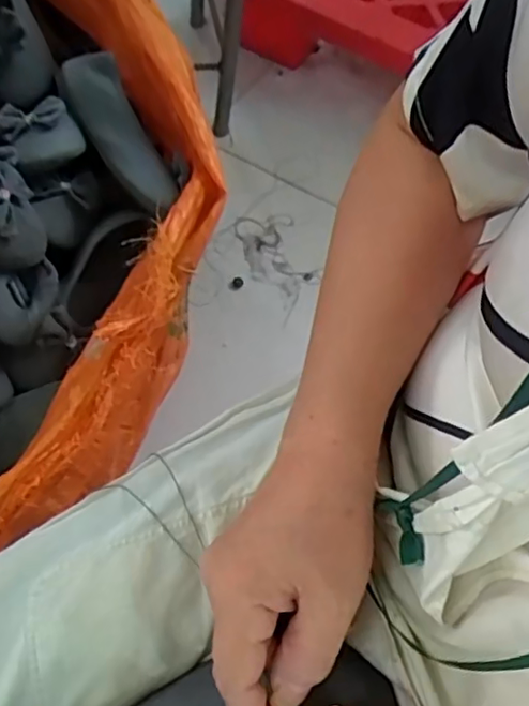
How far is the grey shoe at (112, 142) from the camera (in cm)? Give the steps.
Opposite edges: (77, 56), (156, 214)
Physical size parallel to the image plane ≈ 19.2 cm
Apparent size = √((156 − 77)² + (214 − 56)²) = 177 px
Focal length ≈ 640 px
Distance from the camera = focal length × physical size / apparent size = 640 × 19.2 / 177 = 69.4 cm
